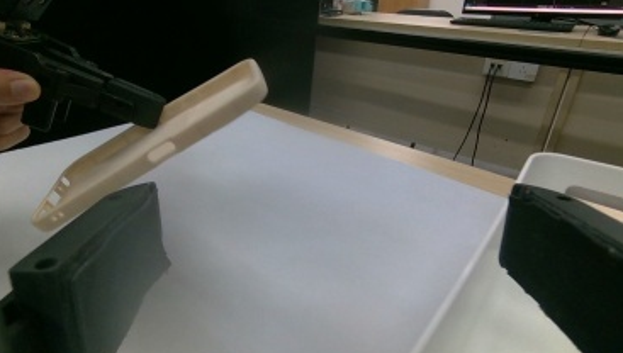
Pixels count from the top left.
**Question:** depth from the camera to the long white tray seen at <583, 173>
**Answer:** 283 millimetres

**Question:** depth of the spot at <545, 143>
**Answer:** 1354 millimetres

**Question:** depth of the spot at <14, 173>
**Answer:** 428 millimetres

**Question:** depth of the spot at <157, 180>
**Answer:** 427 millimetres

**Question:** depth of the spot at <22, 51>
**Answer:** 216 millimetres

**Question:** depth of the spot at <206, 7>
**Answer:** 1565 millimetres

